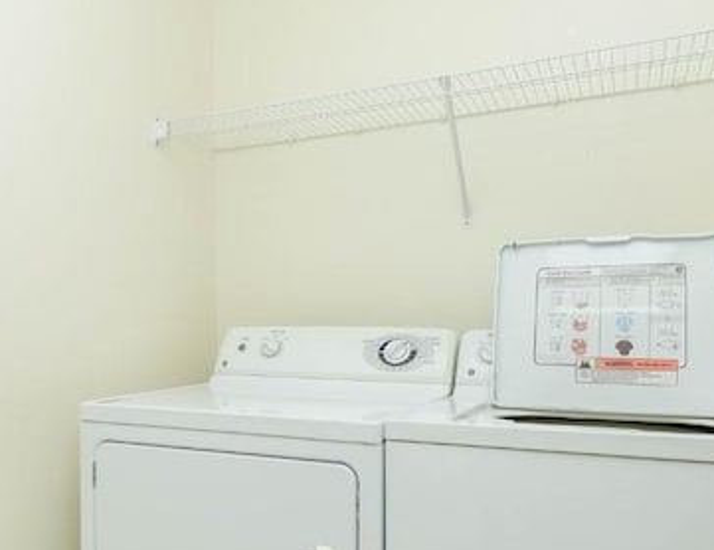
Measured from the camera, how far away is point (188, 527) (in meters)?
1.36

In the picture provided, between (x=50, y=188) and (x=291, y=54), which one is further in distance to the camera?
(x=291, y=54)

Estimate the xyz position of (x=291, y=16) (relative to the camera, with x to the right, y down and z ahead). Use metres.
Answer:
(-0.21, -0.87, 2.16)

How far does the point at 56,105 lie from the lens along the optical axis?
1689 millimetres

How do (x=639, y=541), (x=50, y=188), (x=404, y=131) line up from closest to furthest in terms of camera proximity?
(x=639, y=541) < (x=50, y=188) < (x=404, y=131)

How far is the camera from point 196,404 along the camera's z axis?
59.3 inches

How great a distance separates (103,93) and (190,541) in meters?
1.24

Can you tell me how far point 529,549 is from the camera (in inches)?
42.4

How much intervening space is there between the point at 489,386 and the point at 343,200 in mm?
795

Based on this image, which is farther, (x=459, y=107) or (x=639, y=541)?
(x=459, y=107)

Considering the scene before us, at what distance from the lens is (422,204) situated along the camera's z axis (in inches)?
75.7

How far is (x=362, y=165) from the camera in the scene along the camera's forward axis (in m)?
2.02

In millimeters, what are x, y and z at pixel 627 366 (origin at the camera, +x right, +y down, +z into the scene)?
(598, 203, 1340)

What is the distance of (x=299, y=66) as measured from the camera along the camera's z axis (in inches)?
83.8

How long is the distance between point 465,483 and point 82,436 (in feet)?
3.04

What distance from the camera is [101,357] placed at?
5.86 feet

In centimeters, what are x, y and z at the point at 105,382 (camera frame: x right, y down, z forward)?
(-70, 30, 180)

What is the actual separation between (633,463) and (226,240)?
62.8 inches

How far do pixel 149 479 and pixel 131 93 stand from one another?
114 cm

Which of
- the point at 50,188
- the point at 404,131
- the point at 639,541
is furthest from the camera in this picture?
the point at 404,131

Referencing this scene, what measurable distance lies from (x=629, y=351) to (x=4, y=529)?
1.51 metres

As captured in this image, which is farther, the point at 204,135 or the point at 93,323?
the point at 204,135

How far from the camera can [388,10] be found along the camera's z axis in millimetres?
1995
